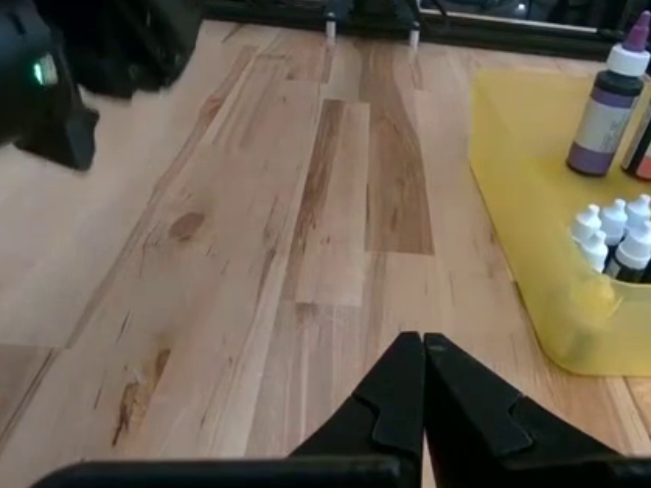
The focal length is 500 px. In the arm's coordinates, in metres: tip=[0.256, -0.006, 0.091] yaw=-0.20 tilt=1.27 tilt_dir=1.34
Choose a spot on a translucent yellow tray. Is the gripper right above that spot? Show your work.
Translucent yellow tray: pixel (616, 328)
Where the gripper would land: below the image
Gap right in the image ~ 0.106 m
Gap up in the image ~ 0.087 m
Image right, in the arm's axes = (cos(yaw), sin(yaw)) = (cos(-0.20), sin(-0.20)) = (0.980, -0.199)
Image up, in the arm's axes = (-sin(yaw), cos(yaw)) = (0.199, 0.980)
Move = gap right * image right + gap up * image up = 0.106 * (0.980, -0.199) + 0.087 * (0.199, 0.980) = (0.121, 0.064) m
New position = tip + move = (0.256, -0.006) + (0.121, 0.064) = (0.377, 0.058) m
Length of the move = sqrt(0.121**2 + 0.064**2) = 0.137 m
Lined up (within 0.02 m)? 0.137 >= 0.02, so no
